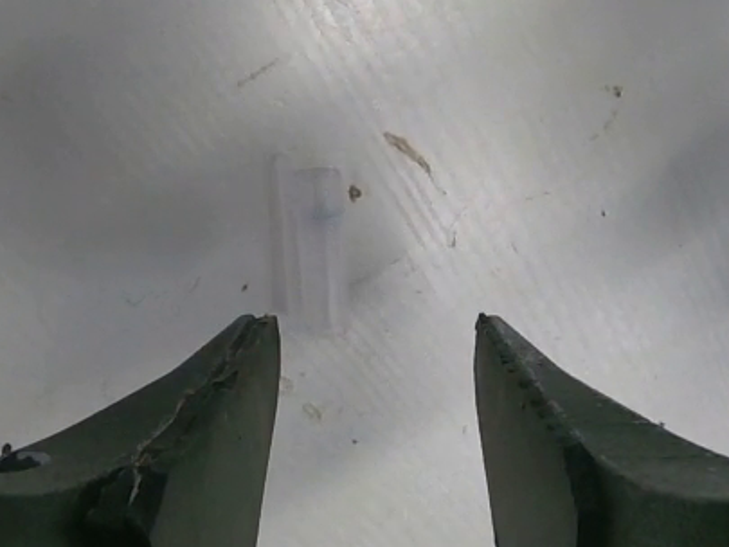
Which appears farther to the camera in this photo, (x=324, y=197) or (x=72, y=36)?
(x=324, y=197)

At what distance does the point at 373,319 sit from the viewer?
0.184 m

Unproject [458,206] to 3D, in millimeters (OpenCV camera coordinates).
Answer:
(24, -17, 178)

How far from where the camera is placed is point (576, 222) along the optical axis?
187 millimetres

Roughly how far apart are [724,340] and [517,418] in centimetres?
14.0

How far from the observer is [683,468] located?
71 millimetres

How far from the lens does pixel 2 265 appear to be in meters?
0.159

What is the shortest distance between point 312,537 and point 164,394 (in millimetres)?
120

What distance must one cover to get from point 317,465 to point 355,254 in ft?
0.200

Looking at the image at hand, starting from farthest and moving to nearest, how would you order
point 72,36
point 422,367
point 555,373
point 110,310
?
point 422,367 > point 110,310 > point 72,36 > point 555,373

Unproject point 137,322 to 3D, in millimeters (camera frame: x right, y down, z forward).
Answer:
(-54, 12, 171)

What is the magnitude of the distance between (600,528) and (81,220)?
133mm

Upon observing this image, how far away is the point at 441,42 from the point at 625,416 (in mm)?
104

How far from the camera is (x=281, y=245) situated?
0.564 feet

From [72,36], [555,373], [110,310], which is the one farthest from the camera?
[110,310]

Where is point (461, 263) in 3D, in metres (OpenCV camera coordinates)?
(0.025, -0.003, 0.184)

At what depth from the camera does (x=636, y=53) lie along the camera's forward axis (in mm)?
175

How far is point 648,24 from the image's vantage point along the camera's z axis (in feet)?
0.567

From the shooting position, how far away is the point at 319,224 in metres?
0.172

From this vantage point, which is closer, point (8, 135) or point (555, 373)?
point (555, 373)

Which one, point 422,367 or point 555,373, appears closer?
point 555,373

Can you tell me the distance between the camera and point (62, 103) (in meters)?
0.150

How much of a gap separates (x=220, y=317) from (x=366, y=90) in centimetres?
6.5
